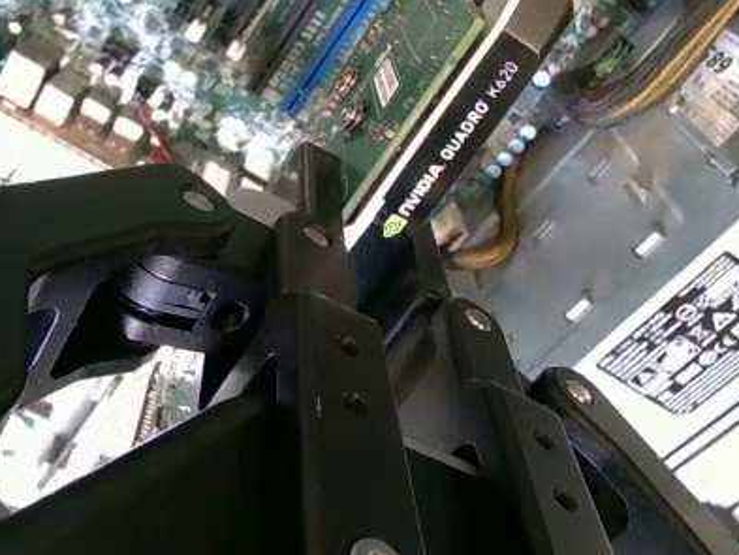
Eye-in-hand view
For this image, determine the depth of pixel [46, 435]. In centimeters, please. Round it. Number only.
52

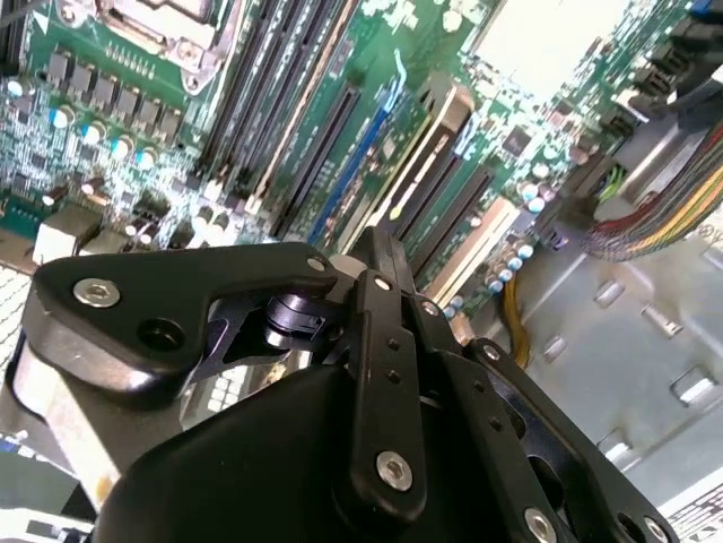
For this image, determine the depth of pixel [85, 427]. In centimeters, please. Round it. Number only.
6

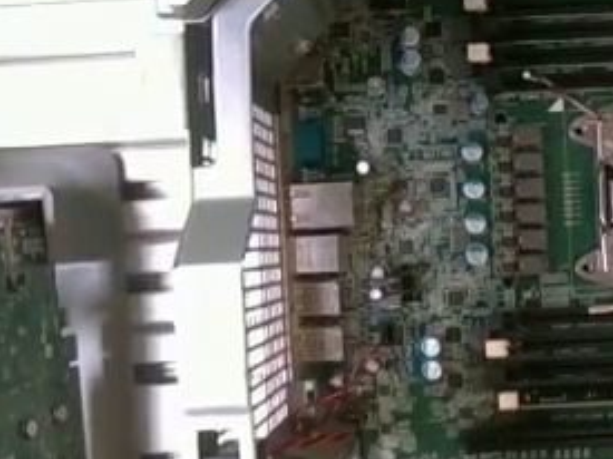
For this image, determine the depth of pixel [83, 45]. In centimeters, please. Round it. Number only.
40

